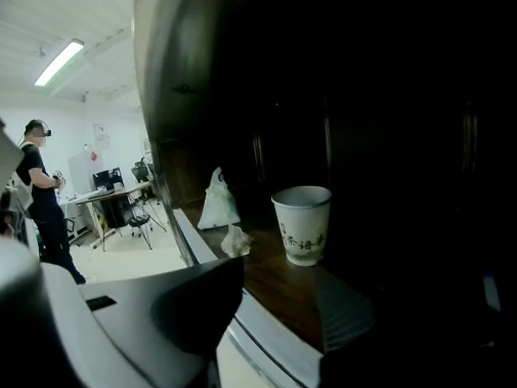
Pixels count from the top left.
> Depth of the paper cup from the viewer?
Roughly 141 mm
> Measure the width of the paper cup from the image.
Roughly 50 mm
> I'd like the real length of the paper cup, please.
Roughly 96 mm
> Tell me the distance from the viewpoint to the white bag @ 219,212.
Roughly 285 mm
